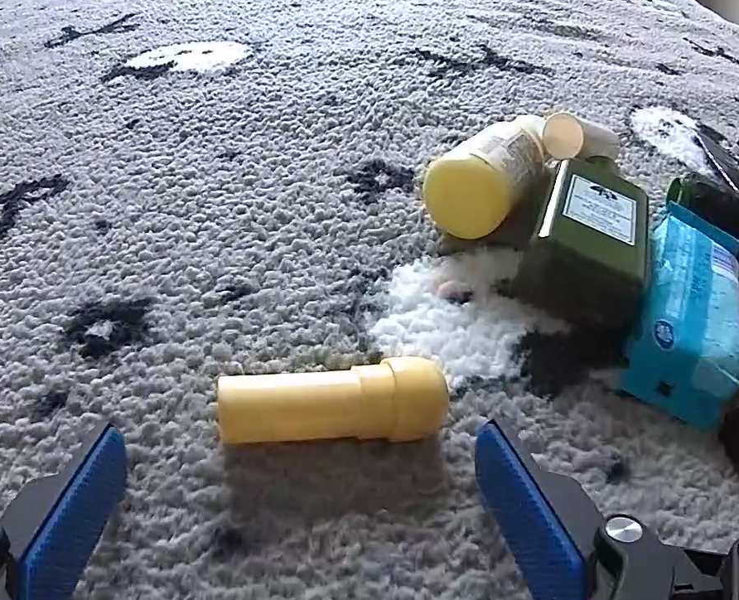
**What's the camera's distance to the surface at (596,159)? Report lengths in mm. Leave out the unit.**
195

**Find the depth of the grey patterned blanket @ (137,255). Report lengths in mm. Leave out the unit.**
162

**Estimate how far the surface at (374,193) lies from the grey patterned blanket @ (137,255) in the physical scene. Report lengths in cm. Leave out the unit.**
9.0

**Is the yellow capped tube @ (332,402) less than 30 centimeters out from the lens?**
yes

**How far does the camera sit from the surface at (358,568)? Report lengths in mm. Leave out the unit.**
103

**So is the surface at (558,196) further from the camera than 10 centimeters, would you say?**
yes

